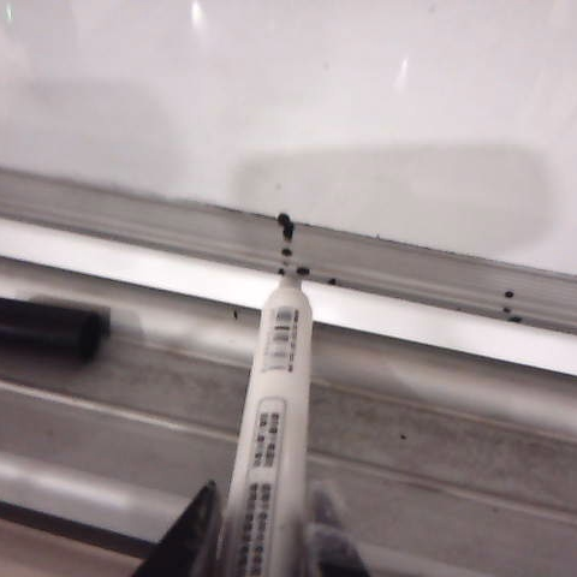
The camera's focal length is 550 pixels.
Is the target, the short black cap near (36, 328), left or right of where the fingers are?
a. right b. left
b.

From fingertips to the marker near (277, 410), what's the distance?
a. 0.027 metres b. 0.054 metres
a.

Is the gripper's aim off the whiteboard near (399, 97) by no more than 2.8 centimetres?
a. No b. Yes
a.

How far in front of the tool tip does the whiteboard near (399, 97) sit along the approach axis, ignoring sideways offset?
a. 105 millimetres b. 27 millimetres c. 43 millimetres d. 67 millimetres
d.

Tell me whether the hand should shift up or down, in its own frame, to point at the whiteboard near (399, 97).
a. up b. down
a.

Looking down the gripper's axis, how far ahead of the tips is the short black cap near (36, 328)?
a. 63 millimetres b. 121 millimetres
a.

